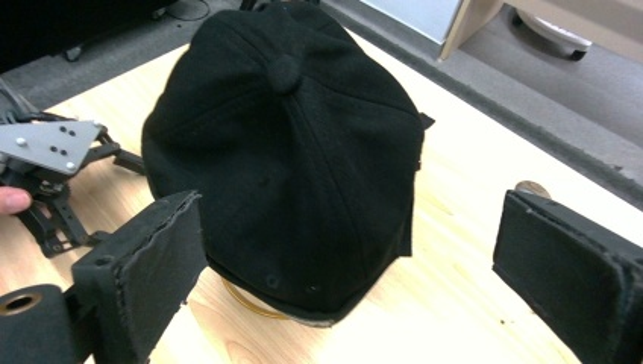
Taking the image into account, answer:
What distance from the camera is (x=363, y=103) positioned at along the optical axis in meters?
0.166

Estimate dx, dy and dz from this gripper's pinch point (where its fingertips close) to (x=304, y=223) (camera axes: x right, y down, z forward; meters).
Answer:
(-0.017, 0.014, 0.046)

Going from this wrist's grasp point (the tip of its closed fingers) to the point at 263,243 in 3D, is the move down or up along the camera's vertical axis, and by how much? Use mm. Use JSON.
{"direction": "down", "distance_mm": 25}

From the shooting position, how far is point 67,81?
1.347 m

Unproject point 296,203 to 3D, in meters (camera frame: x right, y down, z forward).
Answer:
(-0.012, 0.011, 0.159)

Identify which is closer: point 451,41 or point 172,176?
point 172,176

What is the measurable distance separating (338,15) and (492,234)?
1.609 metres

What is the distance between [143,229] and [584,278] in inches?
3.60

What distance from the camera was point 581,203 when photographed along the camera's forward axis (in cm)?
42.6

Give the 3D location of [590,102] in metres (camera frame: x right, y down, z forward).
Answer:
(1.179, -0.347, 1.429)

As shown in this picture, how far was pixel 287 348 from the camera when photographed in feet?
1.030

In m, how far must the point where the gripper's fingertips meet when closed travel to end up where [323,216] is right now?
0.040

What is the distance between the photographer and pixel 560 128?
1332 mm

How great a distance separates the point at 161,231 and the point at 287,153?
9.3 centimetres

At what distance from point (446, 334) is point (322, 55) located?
0.305 meters

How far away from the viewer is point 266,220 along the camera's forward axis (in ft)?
0.552

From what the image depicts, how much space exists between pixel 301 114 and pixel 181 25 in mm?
1762

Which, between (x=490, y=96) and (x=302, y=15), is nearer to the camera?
(x=302, y=15)

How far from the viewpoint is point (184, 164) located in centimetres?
18.8

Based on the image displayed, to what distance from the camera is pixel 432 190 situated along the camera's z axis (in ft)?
1.382

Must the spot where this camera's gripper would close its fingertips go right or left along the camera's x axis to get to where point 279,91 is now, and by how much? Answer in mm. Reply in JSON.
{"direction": "left", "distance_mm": 27}

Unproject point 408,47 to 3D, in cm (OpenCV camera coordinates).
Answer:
(41.7, -63.7, 156.2)

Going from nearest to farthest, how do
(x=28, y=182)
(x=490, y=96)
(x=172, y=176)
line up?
(x=172, y=176), (x=28, y=182), (x=490, y=96)

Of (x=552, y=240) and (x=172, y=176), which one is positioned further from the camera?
(x=172, y=176)

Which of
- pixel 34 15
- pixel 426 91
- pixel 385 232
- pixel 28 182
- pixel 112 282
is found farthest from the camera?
pixel 34 15

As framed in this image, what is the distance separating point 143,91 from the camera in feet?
1.588

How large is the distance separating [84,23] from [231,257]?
155.2cm
